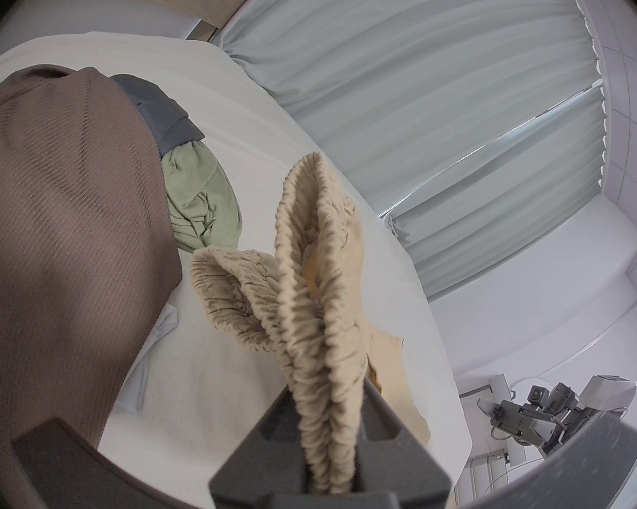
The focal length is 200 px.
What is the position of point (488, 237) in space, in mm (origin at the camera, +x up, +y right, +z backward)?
(171, 1512, -1419)

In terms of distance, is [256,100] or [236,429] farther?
[256,100]

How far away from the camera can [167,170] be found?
0.15m

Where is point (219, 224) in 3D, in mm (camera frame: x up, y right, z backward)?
(31, -102, -191)

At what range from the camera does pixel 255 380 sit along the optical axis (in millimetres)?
162

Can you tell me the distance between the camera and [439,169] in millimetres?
1091

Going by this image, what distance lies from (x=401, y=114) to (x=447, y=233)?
3.363 ft

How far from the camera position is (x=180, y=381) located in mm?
115

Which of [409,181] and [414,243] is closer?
[409,181]

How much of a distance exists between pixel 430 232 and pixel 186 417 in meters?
1.69

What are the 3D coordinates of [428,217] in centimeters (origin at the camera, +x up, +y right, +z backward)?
(27.7, 80.6, -133.9)

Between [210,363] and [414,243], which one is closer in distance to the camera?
[210,363]

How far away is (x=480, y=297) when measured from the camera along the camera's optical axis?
1.65 meters

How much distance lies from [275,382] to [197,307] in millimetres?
106

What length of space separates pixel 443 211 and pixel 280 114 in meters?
1.23

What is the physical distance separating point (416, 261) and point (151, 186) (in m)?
1.88

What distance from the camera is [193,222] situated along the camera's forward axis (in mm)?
175

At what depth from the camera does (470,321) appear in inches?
64.06

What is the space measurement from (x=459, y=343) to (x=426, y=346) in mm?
1469

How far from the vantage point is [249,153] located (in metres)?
0.36

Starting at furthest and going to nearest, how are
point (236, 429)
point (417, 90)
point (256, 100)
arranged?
1. point (417, 90)
2. point (256, 100)
3. point (236, 429)

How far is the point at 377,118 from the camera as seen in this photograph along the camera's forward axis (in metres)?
0.93

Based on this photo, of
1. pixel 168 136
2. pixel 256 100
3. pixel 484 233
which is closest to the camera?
pixel 168 136
